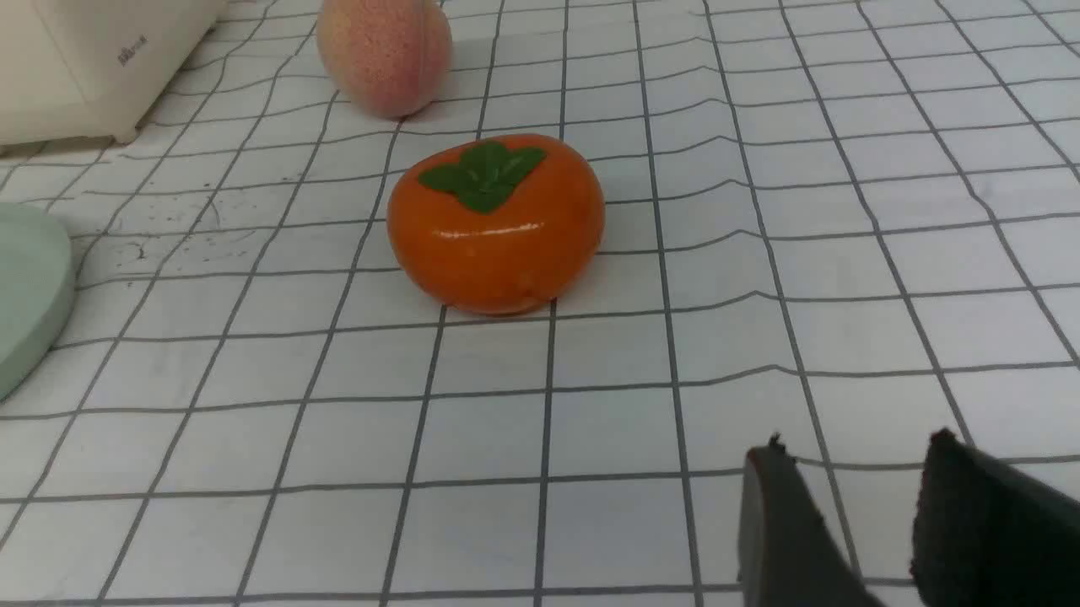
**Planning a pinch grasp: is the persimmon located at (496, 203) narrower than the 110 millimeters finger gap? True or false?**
True

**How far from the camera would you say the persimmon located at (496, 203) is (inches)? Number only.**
11.2

